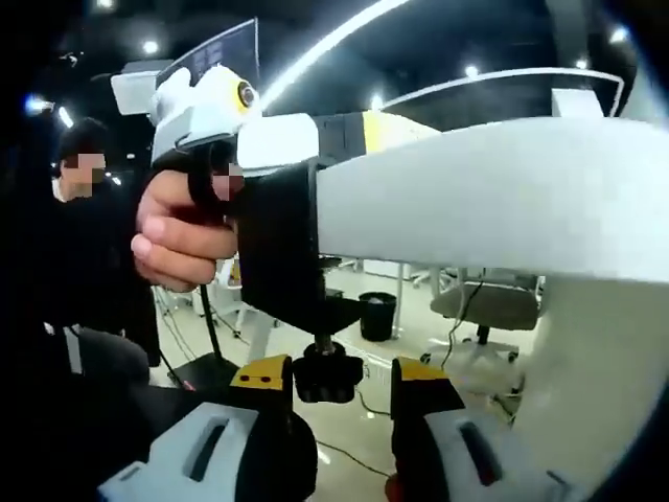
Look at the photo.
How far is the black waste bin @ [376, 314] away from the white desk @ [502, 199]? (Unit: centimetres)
Approximately 138.5 centimetres

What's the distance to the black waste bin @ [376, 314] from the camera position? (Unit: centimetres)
Approximately 134.1 centimetres

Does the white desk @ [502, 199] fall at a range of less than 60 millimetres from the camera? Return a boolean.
True

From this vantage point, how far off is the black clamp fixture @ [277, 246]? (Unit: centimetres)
Approximately 7.2 centimetres

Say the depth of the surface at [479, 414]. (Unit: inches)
Approximately 1.8 inches

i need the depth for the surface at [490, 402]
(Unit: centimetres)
Approximately 62.0 centimetres

